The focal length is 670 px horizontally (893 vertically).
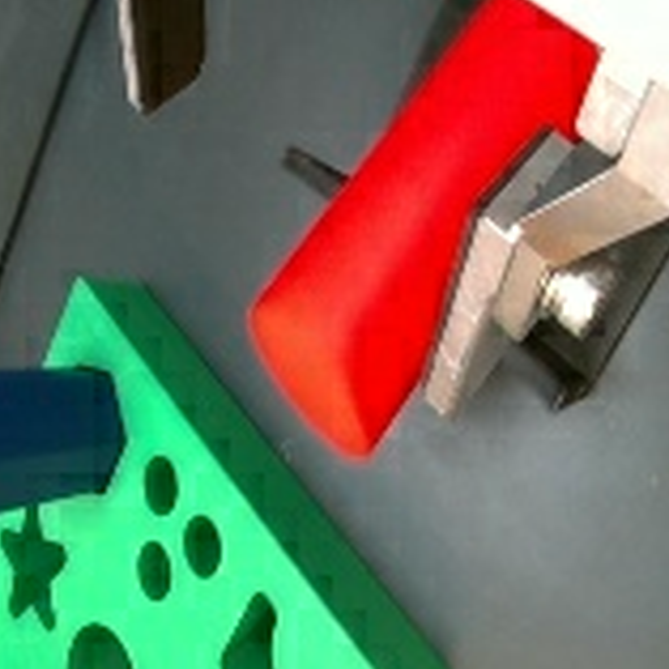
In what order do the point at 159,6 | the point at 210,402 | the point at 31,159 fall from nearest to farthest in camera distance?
the point at 159,6 → the point at 210,402 → the point at 31,159

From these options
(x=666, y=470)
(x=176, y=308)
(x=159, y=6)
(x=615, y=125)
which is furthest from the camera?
(x=176, y=308)

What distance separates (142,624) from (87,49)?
0.27 metres

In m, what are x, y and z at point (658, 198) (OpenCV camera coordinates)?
(0.045, -0.014, 0.100)

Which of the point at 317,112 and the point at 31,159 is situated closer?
the point at 317,112

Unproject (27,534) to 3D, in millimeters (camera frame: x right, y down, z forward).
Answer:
(-178, 87, 367)

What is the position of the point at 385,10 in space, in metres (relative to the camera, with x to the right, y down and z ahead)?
(0.023, -0.115, 0.322)

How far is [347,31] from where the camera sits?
0.33 metres

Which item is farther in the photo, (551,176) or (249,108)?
(249,108)

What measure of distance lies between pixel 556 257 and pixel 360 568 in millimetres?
231

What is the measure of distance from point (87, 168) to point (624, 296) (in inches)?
12.07

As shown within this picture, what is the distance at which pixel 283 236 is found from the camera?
0.34 metres

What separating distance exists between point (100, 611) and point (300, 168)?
0.20 m

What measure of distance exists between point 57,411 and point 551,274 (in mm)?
247

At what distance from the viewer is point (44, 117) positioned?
1.352 feet

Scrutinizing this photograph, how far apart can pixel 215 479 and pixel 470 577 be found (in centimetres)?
11.8

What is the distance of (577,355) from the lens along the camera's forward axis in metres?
0.28

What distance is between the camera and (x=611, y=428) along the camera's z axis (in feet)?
0.91

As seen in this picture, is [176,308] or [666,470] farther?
[176,308]

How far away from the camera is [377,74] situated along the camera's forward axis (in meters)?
0.32

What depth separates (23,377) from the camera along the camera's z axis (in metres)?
0.28

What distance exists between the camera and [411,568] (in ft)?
1.03

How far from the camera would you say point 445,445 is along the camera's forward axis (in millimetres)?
307
